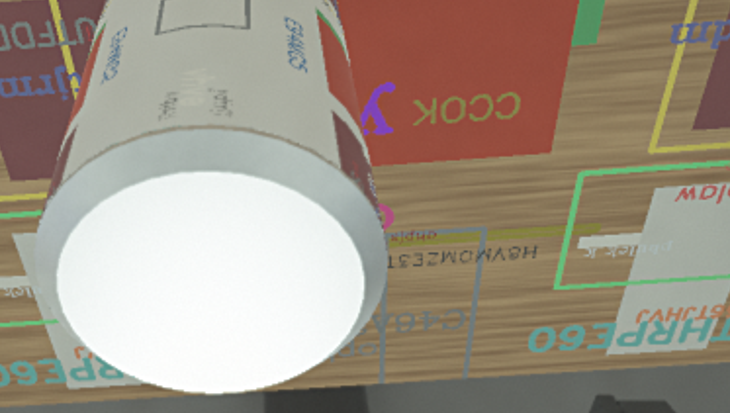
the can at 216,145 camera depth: 4 inches
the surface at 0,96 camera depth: 9 inches
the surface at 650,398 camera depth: 29 inches
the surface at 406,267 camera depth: 12 inches
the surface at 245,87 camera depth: 4 inches
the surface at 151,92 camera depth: 4 inches
